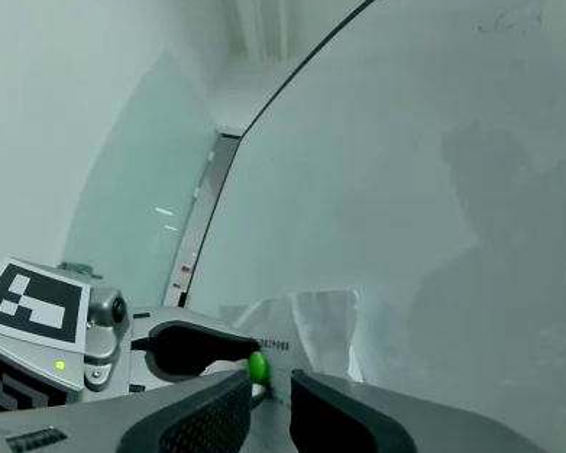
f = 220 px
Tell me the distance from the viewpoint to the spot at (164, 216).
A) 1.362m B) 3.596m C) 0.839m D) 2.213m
A
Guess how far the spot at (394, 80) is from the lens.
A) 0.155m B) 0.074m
A
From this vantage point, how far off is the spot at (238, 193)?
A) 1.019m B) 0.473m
B
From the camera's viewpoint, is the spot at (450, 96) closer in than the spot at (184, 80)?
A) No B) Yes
B
